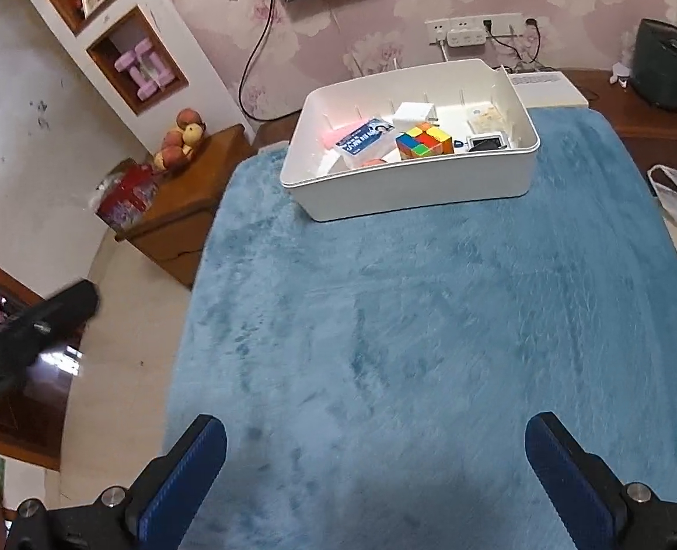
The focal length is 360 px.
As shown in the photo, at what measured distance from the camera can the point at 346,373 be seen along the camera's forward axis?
0.362 meters

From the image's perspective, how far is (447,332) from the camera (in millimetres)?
345

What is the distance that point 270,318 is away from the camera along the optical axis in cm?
43.5

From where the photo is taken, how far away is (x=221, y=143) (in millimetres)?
1153

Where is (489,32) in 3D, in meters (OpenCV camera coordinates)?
(0.470, -0.834, 0.930)

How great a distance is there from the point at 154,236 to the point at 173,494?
1.253m

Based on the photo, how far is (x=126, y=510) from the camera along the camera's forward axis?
0.200 ft

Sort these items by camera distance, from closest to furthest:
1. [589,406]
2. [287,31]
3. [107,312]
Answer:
1. [589,406]
2. [287,31]
3. [107,312]

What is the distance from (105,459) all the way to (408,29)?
209.6 centimetres

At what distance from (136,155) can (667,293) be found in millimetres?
2956

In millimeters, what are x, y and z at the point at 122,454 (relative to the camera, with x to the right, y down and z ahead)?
(-971, 736, 1220)

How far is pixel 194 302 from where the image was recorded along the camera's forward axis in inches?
19.85

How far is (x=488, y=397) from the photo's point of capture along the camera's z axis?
29.7 centimetres

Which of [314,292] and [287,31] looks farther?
[287,31]

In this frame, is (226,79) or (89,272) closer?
(226,79)

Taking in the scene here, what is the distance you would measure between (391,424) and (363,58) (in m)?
1.187

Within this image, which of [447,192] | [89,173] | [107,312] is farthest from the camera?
[89,173]

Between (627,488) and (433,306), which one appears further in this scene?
(433,306)

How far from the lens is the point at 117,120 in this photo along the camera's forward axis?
2.127 metres

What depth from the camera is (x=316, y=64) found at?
112.2cm

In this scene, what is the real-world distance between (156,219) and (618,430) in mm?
1247

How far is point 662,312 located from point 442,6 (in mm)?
1101

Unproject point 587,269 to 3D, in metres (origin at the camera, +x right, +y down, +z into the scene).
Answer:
(0.266, -0.012, 0.321)
